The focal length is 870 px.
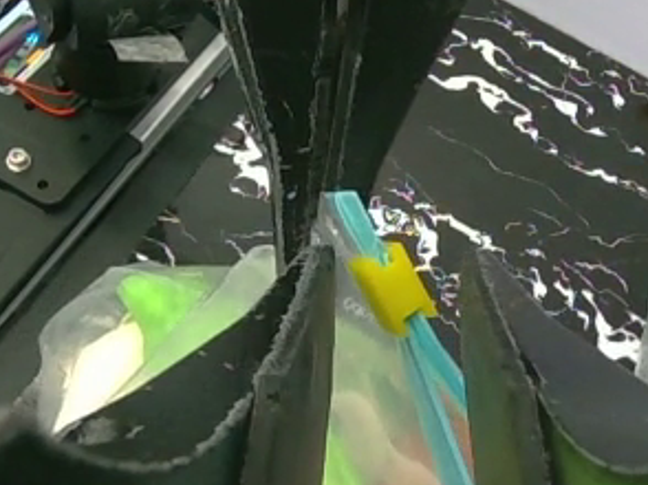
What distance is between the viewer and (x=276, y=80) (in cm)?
14.6

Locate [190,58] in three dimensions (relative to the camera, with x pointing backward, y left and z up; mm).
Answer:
(-581, 89, 124)

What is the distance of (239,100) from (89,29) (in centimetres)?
15.4

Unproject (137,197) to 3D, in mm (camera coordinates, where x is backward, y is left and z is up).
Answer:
(-539, 112, 28)

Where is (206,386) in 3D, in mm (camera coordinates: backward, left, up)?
(-91, 12, -14)

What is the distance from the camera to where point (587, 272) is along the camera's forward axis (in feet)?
1.873

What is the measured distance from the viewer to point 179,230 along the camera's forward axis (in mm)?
532

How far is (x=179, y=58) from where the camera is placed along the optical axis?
533mm

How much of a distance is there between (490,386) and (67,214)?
0.449 m

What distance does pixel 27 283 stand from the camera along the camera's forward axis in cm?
50.1

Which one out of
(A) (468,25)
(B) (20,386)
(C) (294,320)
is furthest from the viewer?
(A) (468,25)

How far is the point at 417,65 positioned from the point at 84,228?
41.2 cm

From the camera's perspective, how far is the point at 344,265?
15.9 cm

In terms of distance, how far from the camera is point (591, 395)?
8.5cm

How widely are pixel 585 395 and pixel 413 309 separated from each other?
0.217ft

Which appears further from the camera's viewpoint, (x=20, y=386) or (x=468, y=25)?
(x=468, y=25)

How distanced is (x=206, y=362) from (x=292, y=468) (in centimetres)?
1.5

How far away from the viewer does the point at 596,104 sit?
25.34 inches

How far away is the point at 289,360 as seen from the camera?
9.9 centimetres

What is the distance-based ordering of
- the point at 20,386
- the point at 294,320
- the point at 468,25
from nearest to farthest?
the point at 294,320
the point at 20,386
the point at 468,25

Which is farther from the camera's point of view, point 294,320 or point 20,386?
point 20,386

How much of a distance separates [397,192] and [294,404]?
478mm
